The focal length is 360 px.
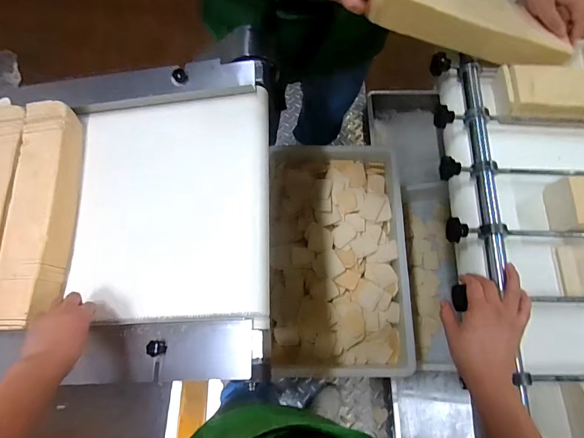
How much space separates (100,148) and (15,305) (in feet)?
0.986

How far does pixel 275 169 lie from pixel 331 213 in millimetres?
211

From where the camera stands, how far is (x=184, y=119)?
0.691 m

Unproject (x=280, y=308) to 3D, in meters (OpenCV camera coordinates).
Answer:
(-0.030, 0.249, 1.005)

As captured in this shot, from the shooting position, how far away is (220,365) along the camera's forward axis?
516 mm

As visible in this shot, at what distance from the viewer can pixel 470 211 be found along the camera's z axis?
554 millimetres

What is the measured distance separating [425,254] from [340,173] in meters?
0.552

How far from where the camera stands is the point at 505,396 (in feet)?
1.227

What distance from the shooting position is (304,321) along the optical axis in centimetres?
98.7

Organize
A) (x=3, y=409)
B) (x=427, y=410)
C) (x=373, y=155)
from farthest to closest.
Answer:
(x=427, y=410), (x=373, y=155), (x=3, y=409)

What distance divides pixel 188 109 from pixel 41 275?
369 mm

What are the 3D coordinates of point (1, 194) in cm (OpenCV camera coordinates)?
(-47.7, -4.1, 61.3)

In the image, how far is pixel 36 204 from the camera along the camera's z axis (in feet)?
1.940

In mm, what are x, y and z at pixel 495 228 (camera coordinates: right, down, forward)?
(281, 13, 486)

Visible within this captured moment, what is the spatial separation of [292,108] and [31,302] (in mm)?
1366

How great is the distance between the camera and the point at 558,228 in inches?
20.14

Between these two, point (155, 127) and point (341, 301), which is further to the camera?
point (341, 301)

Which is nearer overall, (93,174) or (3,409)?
(3,409)

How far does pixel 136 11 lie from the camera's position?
6.941 feet

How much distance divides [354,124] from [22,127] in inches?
49.03

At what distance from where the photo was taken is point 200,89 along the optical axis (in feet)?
2.265

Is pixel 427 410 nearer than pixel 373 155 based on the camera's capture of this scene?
No

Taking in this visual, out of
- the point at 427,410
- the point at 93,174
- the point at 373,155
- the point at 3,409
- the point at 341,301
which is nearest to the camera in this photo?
the point at 3,409
